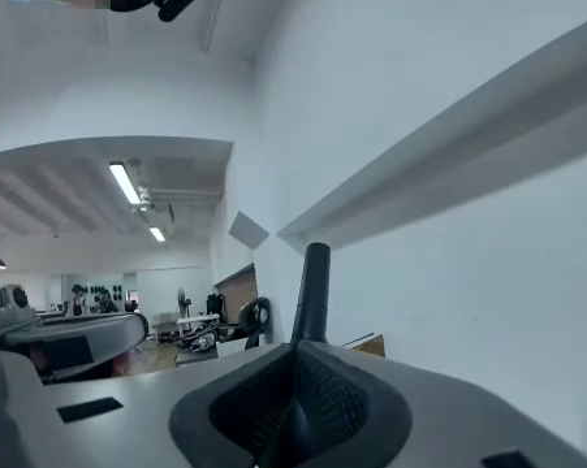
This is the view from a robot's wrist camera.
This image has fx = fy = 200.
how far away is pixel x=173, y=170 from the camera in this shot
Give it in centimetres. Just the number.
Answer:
284.5
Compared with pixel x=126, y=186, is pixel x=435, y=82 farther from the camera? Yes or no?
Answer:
No.
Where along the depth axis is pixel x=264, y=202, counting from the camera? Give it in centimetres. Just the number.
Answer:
104.6
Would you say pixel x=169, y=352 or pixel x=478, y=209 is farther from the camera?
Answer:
pixel x=169, y=352
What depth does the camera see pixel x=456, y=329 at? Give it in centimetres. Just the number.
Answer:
38.5
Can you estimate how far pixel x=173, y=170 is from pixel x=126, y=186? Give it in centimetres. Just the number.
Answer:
75.9
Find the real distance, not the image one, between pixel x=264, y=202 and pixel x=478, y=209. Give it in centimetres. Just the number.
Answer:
91.0
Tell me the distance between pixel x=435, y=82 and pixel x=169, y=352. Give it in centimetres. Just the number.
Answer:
503.5
